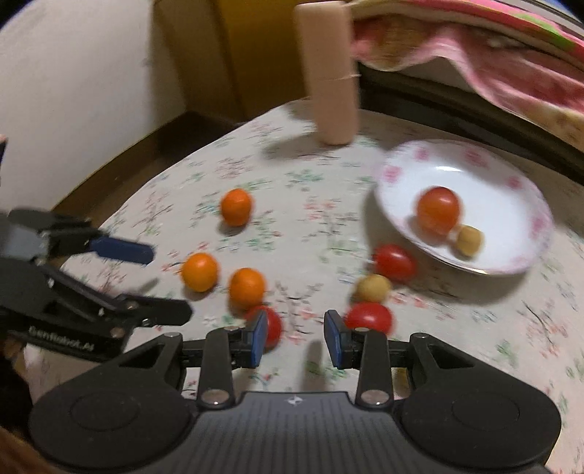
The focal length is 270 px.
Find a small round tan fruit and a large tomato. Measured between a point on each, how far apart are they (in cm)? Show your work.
Small round tan fruit: pixel (374, 288), depth ≈ 18.1 cm
Large tomato: pixel (374, 316), depth ≈ 16.4 cm
Offset across the image ≈ 1.6 cm
Depth offset = 18.1 - 16.4 = 1.7 cm
Total distance = √(offset across the image² + depth offset²) = √(1.6² + 1.7²) = 2.3 cm
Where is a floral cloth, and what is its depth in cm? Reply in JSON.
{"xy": [313, 232], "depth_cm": 24.8}
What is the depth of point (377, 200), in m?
0.260
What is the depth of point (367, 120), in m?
0.350
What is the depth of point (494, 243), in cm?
19.6
